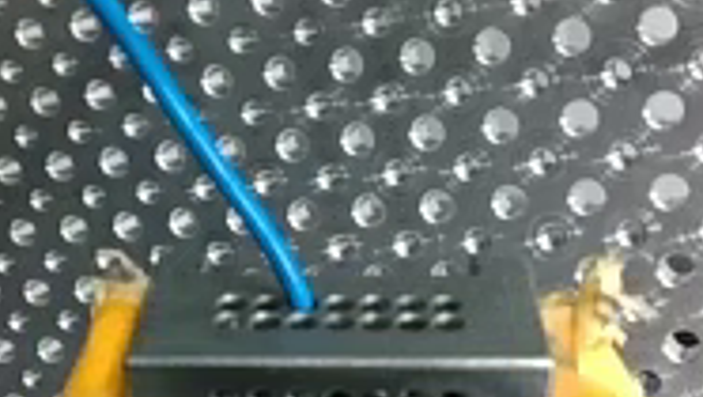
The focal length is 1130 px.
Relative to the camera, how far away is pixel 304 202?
0.320m

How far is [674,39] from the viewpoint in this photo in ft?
0.891

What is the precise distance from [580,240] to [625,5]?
60 millimetres

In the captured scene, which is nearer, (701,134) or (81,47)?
(701,134)

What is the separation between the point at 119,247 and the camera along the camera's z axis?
348 mm

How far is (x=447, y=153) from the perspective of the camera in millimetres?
300

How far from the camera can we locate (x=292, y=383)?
0.372 ft

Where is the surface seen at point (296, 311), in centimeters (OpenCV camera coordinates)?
(-0.6, 1.2, 12.0)

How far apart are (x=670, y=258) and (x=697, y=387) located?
3.5 centimetres

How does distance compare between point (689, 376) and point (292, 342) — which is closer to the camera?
point (292, 342)

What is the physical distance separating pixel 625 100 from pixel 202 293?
0.585 ft

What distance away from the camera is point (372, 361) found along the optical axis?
112 millimetres

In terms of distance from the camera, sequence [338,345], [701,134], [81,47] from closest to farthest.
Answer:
[338,345], [701,134], [81,47]

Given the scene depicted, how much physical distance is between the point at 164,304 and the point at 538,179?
183 mm

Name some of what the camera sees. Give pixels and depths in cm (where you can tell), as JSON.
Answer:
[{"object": "blue cable", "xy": [122, 28]}, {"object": "grey connector", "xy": [330, 342], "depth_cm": 11.5}]

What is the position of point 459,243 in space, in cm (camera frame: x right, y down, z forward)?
(2.9, 1.2, 30.5)

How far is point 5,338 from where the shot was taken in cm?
37.6

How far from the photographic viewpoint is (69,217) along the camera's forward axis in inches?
13.90
